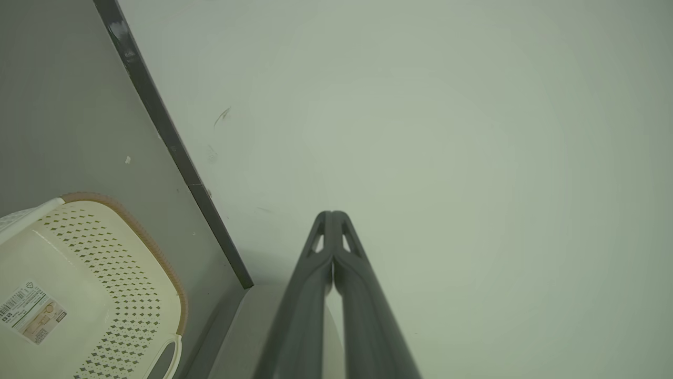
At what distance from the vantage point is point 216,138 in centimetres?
59.1

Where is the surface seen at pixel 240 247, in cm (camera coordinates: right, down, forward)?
(-28.5, 19.6, 77.2)

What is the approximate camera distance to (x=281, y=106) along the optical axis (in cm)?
53.4

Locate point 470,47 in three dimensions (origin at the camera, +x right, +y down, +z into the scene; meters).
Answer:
(0.234, -0.234, 0.433)

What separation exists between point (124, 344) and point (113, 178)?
29.7cm

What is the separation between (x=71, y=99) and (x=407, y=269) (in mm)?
826

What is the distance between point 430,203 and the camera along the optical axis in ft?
1.99

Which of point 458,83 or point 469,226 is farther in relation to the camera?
point 469,226

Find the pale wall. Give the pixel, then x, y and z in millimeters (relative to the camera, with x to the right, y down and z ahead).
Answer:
(473, 131), at (277, -101, 505)

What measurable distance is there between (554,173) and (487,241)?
0.716 ft

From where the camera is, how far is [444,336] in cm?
86.3

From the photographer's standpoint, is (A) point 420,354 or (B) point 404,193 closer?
(B) point 404,193

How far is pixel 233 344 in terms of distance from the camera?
0.57 metres

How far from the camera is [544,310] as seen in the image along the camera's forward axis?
28.41 inches

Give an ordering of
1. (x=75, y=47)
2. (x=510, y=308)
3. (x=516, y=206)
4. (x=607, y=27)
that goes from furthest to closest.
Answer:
(x=510, y=308) → (x=516, y=206) → (x=75, y=47) → (x=607, y=27)

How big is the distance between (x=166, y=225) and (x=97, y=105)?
0.928 ft

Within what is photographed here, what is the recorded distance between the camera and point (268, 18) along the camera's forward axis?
453 millimetres

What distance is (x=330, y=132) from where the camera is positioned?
0.55 m
